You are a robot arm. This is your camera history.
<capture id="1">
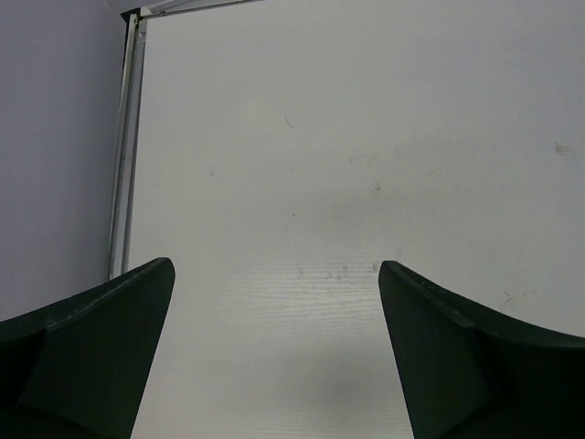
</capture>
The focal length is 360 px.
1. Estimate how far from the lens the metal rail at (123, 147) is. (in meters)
About 0.468 m from the camera.
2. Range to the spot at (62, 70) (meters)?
That's 0.426 m.
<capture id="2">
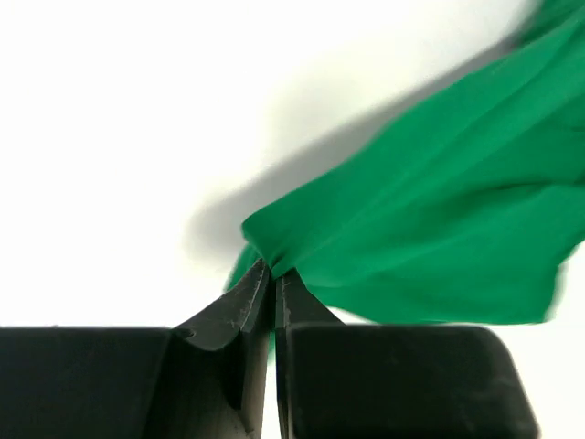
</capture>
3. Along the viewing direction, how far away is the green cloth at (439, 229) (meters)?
0.310 m.
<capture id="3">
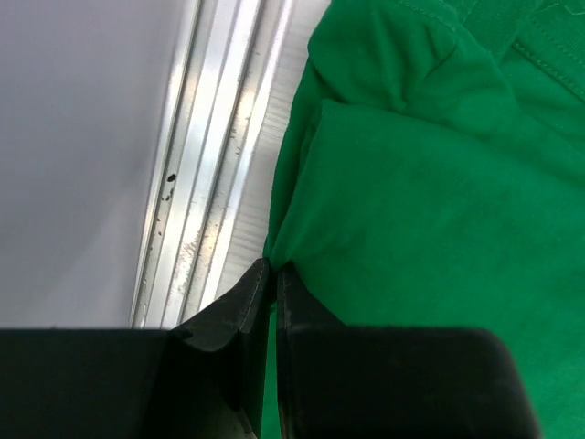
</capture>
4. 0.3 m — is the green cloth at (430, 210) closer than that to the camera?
Yes
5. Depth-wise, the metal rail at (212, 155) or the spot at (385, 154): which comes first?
The spot at (385, 154), I think.
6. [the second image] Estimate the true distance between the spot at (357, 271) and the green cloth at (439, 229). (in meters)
I'd say 0.081 m.
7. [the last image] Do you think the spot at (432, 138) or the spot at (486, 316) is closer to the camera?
The spot at (432, 138), I think.
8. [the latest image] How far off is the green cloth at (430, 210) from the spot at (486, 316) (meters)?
Roughly 0.063 m.
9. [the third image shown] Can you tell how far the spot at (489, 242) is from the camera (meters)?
Depth: 0.157 m.
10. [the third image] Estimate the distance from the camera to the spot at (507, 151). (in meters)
It's roughly 0.147 m from the lens.
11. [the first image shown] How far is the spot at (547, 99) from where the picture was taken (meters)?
Approximately 0.382 m.
